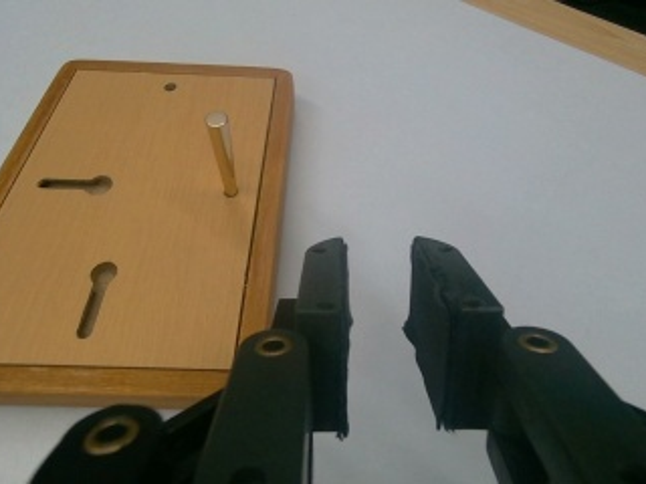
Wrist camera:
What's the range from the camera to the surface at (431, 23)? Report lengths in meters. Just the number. 0.302
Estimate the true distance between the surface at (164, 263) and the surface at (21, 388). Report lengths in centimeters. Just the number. 6.1
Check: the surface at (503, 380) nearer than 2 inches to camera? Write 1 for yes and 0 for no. 0
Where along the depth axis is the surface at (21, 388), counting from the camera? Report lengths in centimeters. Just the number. 14.8
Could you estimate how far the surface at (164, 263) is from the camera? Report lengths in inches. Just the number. 6.8
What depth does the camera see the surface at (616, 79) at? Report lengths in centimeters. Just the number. 28.0
